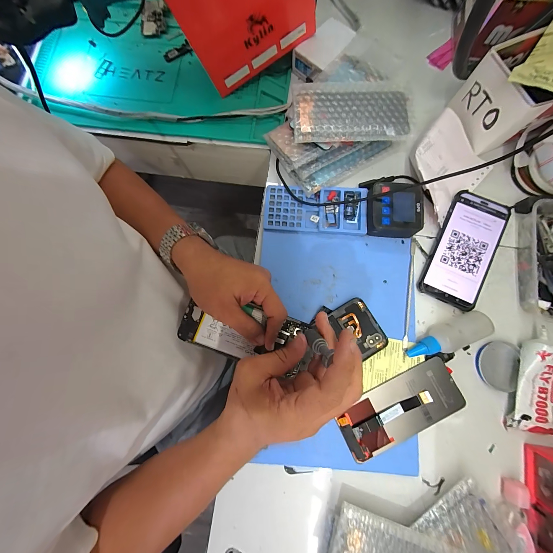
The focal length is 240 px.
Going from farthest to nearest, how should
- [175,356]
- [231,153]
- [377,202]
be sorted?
1. [231,153]
2. [377,202]
3. [175,356]

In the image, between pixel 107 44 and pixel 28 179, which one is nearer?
pixel 28 179

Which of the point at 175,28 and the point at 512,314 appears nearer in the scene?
the point at 512,314

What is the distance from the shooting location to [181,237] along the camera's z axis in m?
0.283

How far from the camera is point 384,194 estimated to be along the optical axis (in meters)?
0.329

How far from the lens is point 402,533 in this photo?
10.65 inches

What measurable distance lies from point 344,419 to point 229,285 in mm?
226

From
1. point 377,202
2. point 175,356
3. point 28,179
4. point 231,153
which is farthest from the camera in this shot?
point 231,153

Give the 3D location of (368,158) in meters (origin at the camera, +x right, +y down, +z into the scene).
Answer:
(0.138, -0.177, 0.365)

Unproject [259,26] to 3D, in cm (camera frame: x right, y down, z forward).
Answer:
(-2.4, -34.0, 33.0)

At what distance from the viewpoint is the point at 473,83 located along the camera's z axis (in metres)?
0.341

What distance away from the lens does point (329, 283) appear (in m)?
0.348

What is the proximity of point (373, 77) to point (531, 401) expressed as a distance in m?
0.489

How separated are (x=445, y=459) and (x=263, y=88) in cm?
61.5

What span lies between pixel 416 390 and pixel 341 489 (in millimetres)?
158

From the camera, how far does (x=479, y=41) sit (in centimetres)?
37.1

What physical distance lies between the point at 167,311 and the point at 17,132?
20.0 cm

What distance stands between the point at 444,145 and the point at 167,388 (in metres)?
0.502

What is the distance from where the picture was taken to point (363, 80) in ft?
1.166

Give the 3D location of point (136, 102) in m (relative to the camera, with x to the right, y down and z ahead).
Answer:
(-0.239, -0.297, 0.415)

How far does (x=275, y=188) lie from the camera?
1.210 ft

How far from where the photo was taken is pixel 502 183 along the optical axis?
372mm

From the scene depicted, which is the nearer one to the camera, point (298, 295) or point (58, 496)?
point (58, 496)
